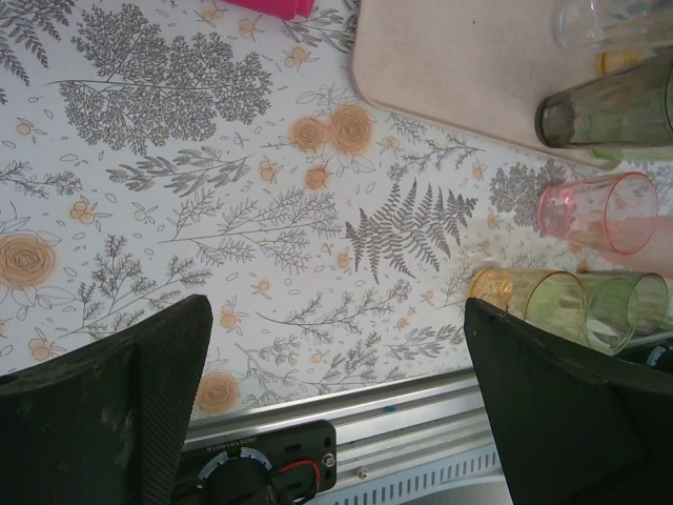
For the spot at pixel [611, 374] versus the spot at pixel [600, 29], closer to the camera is the spot at pixel [611, 374].
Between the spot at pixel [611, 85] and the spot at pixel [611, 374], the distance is 40.1 cm.
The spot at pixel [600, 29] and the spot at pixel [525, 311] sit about 34.0 cm from each other.
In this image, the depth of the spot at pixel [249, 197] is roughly 35.3 cm.
